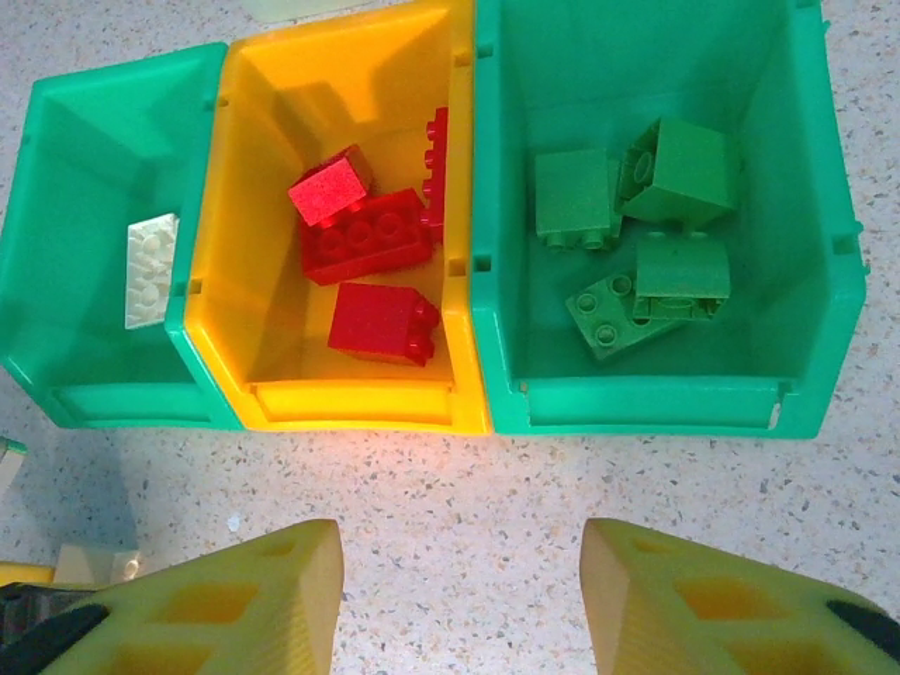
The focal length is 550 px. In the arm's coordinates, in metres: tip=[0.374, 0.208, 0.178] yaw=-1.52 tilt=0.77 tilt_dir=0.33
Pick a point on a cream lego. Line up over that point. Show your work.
Cream lego: at (151, 267)
Where the gripper would land: (557, 517)
Offset right in the picture ≈ -0.215 m
Offset up in the picture ≈ 0.136 m
Picture right, in the arm's axes = (cos(yaw), sin(yaw)) = (cos(-1.52), sin(-1.52)) = (0.051, -0.999)
Picture up, in the arm's axes = (-sin(yaw), cos(yaw)) = (0.999, 0.051)
Move = offset right · picture right + offset up · picture up = -0.215 · (0.051, -0.999) + 0.136 · (0.999, 0.051) = (0.125, 0.222) m
Target = tip + move = (0.374, 0.208) + (0.125, 0.222) = (0.499, 0.430) m
Distance to move = √(0.125² + 0.222²) = 0.255 m
Lined up already (within 0.02 m)? 0.255 ≥ 0.02, so no
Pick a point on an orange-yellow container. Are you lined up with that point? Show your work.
Orange-yellow container: at (281, 85)
Where the gripper would land: (557, 517)
Offset right in the picture ≈ -0.114 m
Offset up in the picture ≈ 0.205 m
Picture right, in the arm's axes = (cos(yaw), sin(yaw)) = (cos(-1.52), sin(-1.52)) = (0.051, -0.999)
Picture up, in the arm's axes = (-sin(yaw), cos(yaw)) = (0.999, 0.051)
Move = offset right · picture right + offset up · picture up = -0.114 · (0.051, -0.999) + 0.205 · (0.999, 0.051) = (0.199, 0.124) m
Target = tip + move = (0.374, 0.208) + (0.199, 0.124) = (0.573, 0.332) m
Distance to move = √(0.199² + 0.124²) = 0.234 m
Lined up (within 0.02 m)? 0.234 ≥ 0.02, so no
